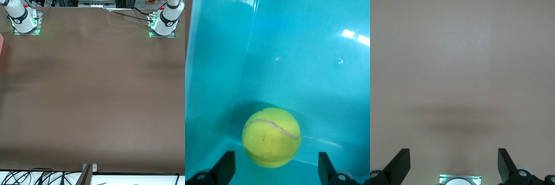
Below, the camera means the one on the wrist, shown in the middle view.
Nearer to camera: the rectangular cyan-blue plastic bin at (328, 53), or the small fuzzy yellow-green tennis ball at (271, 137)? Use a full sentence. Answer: Comparing how far the rectangular cyan-blue plastic bin at (328, 53) and the small fuzzy yellow-green tennis ball at (271, 137) are from the camera, the nearer is the small fuzzy yellow-green tennis ball.
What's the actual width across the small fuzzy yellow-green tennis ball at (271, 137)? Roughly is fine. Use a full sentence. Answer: The width across the small fuzzy yellow-green tennis ball at (271, 137) works out to 6 centimetres.
